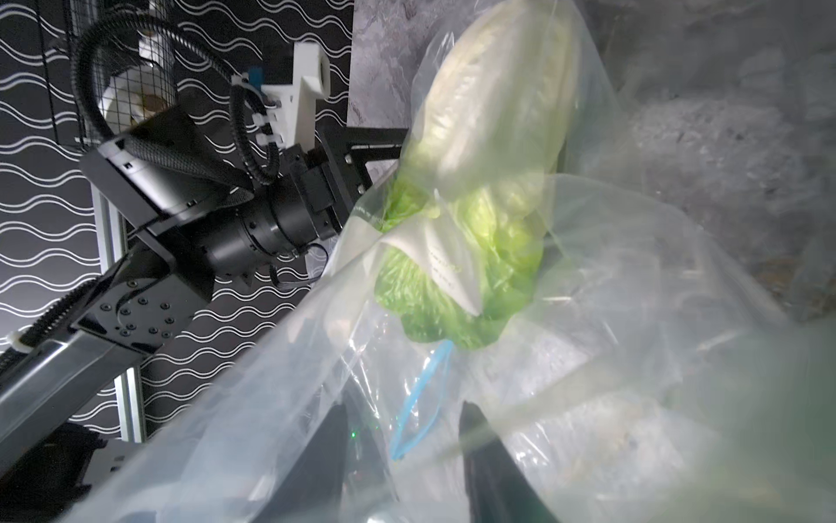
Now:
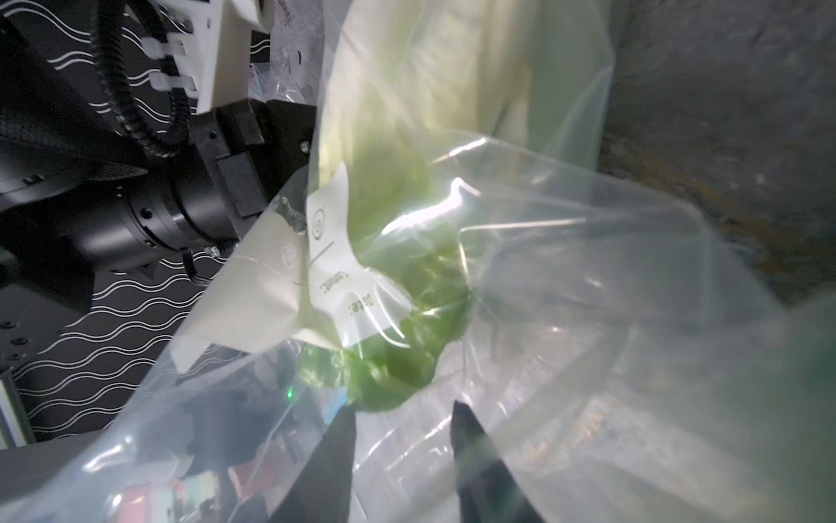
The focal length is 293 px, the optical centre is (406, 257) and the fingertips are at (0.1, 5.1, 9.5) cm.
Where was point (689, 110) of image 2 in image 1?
[647, 184]
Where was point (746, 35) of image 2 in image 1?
[673, 135]
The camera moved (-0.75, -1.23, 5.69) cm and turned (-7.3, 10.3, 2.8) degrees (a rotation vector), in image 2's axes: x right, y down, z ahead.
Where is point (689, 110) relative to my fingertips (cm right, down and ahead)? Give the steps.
Match in image 1: (647, 184)
Lens distortion: small
Without the rotation = (647, 184) rotated by (7.3, -10.3, -2.8) degrees = (572, 144)
Shift in x = 572 - 689 = -117 px
Pixels from centre = 572 - 406 = 166 px
Depth = (focal length * move right - pixels from centre * move ahead) / shift = (293 * (-0.75) - 166 * 5.69) / (-117) = (-219.75 - 944.54) / (-117) = -1164.29 / (-117) = 10.0 cm
Right of the camera ~ 9.7 cm
Down from the camera ~ -4.6 cm
Offset = (right, down, depth) - fingertips = (9.7, -4.6, 10.0) - (0.1, 5.1, 9.5) = (9.6, -9.7, 0.5) cm
If I closed now, would that point be between the fingertips? no
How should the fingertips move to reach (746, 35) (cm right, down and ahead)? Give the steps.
Match in image 1: (673, 135)
Lens distortion: small
Without the rotation = (673, 135) rotated by (7.3, -10.3, -2.8) degrees = (595, 97)
Shift in x = 595 - 746 = -151 px
Pixels from centre = 595 - 406 = 189 px
Depth = (focal length * move right - pixels from centre * move ahead) / shift = (293 * (-0.75) - 189 * 5.69) / (-151) = (-219.75 - 1075.41) / (-151) = -1295.16 / (-151) = 8.6 cm
Right of the camera ~ 10.0 cm
Down from the camera ~ -6.1 cm
Offset = (right, down, depth) - fingertips = (10.0, -6.1, 8.6) - (0.1, 5.1, 9.5) = (9.9, -11.2, -0.9) cm
If I closed now, would that point be between the fingertips? no
